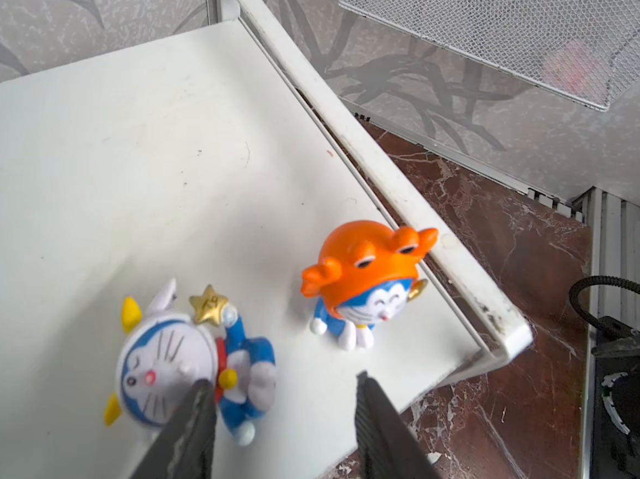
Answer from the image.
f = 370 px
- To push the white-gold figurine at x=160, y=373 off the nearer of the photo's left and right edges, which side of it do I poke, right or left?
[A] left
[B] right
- B
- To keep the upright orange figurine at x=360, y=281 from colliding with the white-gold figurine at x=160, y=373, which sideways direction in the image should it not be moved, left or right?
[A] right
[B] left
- B
